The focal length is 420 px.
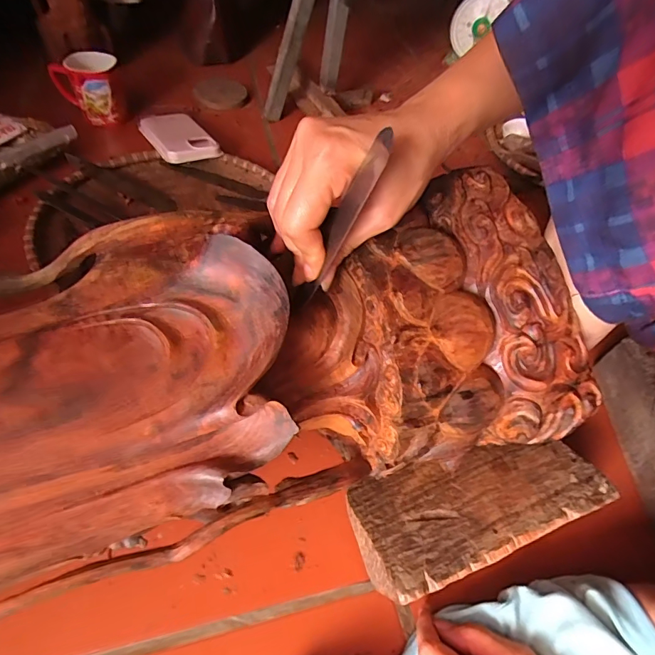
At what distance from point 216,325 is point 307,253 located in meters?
0.067

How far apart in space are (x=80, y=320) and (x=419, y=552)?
274mm

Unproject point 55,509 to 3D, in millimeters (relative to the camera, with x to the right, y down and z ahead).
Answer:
(-134, 90, 207)

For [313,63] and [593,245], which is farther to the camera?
[313,63]

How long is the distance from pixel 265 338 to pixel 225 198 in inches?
18.10

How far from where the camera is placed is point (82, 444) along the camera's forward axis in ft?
0.692

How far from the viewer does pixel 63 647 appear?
30.6cm

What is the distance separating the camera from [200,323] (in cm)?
24.3

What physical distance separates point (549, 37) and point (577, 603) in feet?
1.160

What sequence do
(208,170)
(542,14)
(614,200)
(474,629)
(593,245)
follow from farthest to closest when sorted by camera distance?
(208,170)
(474,629)
(593,245)
(614,200)
(542,14)

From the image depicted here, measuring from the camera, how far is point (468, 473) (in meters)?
0.355

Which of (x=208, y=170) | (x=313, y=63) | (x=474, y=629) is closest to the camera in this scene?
(x=474, y=629)

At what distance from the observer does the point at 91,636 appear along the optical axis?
311mm

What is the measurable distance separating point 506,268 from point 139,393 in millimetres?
250

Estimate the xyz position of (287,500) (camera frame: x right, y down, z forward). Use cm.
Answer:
(-2.5, 11.0, 26.7)

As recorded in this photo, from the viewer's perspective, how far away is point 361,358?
0.885 ft

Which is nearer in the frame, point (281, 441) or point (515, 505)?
point (281, 441)

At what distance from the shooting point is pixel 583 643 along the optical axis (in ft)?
0.936

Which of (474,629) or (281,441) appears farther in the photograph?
(474,629)

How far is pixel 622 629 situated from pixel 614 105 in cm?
32.5

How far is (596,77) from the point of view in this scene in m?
0.223

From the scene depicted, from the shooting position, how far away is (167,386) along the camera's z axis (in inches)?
8.97

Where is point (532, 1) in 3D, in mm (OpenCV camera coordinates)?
(101, -160, 206)
